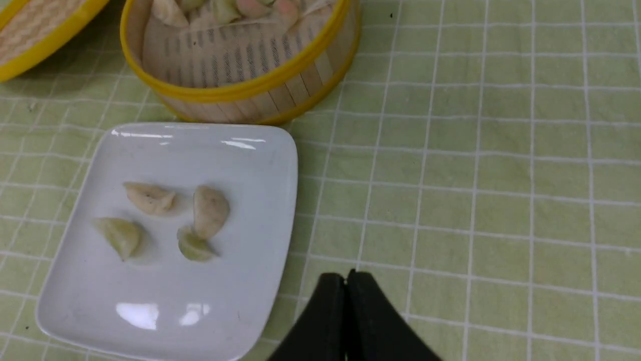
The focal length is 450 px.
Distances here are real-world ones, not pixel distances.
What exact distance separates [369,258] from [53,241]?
1.106 feet

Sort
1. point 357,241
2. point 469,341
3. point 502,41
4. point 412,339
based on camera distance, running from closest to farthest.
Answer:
1. point 412,339
2. point 469,341
3. point 357,241
4. point 502,41

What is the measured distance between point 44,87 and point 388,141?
45.6cm

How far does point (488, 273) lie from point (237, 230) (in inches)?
9.10

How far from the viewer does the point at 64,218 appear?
492mm

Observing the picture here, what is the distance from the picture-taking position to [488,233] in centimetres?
39.5

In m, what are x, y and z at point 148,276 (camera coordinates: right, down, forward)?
(-0.175, 0.084, 0.438)

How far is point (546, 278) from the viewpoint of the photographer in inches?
14.59

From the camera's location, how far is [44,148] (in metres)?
0.541

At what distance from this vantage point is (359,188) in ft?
1.435

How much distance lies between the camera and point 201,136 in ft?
1.586

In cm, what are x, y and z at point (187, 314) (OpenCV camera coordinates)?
(-13.0, 11.4, 41.5)

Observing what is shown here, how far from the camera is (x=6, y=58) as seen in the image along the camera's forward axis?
592mm

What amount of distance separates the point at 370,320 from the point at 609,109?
0.425 m

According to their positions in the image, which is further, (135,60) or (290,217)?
(135,60)

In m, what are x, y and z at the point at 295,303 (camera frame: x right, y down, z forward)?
(-0.031, 0.102, 0.404)

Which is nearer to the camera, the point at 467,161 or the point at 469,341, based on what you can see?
the point at 469,341

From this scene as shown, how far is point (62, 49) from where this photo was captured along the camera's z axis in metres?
0.612

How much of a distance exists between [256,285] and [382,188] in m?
0.148

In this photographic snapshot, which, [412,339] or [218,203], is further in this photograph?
[218,203]

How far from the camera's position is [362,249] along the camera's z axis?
41.2cm

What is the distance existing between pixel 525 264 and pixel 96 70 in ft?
1.787

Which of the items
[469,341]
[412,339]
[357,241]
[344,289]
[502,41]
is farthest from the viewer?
[502,41]
